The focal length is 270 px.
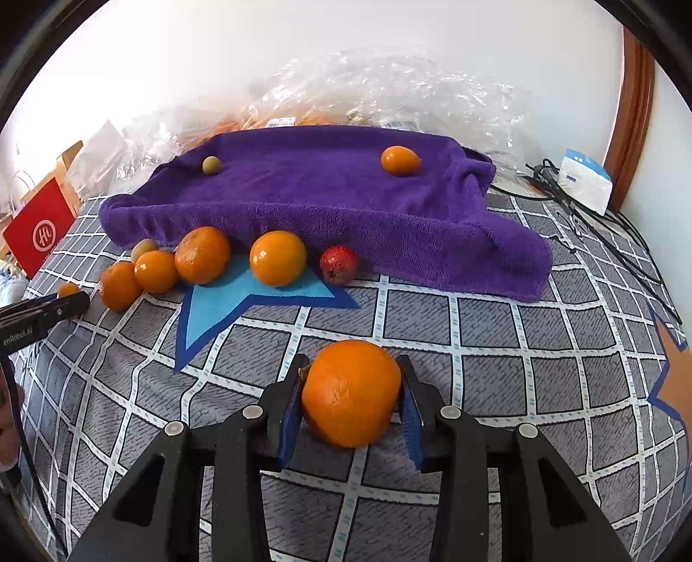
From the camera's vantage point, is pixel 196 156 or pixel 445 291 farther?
pixel 196 156

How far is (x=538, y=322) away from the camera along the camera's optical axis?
13.8 centimetres

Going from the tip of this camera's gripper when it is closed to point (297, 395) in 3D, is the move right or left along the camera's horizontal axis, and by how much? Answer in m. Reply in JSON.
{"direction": "left", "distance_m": 0.021}

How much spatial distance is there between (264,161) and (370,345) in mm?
280

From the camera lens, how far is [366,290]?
15.9 cm

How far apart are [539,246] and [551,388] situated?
0.286 ft

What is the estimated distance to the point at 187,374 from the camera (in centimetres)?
11.8

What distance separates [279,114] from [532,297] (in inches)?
16.48

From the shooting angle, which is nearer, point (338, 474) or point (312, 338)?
point (338, 474)

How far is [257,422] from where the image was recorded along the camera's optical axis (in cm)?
7.2

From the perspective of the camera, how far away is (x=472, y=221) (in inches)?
5.57

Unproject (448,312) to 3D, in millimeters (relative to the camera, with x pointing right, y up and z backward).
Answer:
(56, -11, -146)

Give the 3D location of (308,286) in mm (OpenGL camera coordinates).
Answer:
(-27, 5, -162)

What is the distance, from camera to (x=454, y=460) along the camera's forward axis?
5.6 centimetres

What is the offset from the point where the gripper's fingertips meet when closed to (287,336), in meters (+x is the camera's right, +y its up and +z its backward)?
(-0.035, 0.014, -0.009)

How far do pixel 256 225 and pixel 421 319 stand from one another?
11.7 centimetres

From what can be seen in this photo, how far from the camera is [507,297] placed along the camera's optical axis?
152 millimetres

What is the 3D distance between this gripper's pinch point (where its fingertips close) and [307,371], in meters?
0.033

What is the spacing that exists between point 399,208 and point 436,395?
6.13 inches

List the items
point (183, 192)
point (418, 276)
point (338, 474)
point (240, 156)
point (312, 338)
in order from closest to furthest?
1. point (338, 474)
2. point (312, 338)
3. point (418, 276)
4. point (183, 192)
5. point (240, 156)

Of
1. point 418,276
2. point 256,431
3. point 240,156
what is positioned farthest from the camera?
point 240,156

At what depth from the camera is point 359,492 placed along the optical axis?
86 millimetres

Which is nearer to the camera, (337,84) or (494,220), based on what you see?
(494,220)

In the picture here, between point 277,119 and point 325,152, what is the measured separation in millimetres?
139

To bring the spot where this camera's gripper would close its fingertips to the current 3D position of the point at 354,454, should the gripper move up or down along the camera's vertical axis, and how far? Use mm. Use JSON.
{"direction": "down", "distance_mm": 31}

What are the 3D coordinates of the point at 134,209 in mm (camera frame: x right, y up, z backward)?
(-194, 75, -170)

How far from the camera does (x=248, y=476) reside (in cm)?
5.0
